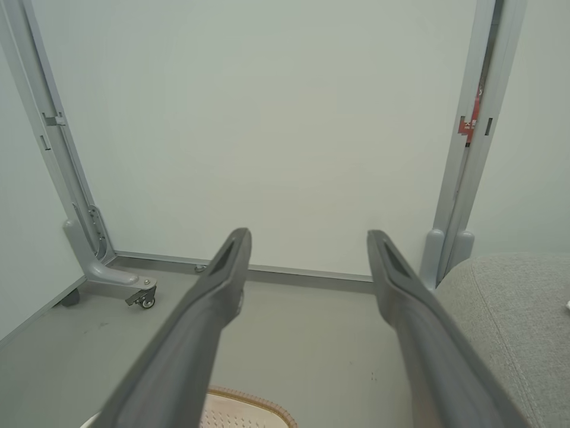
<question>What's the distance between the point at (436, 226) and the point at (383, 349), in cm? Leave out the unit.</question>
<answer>31.4</answer>
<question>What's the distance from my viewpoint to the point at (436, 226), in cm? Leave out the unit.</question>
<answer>67.9</answer>
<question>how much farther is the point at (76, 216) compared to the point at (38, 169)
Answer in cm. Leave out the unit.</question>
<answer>10.4</answer>
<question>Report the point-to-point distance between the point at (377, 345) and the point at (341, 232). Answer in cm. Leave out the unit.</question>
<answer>28.0</answer>
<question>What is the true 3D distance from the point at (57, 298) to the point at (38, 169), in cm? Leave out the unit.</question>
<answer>32.8</answer>
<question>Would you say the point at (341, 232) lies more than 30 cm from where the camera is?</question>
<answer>Yes</answer>
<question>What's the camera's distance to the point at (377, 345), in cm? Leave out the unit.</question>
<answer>67.0</answer>
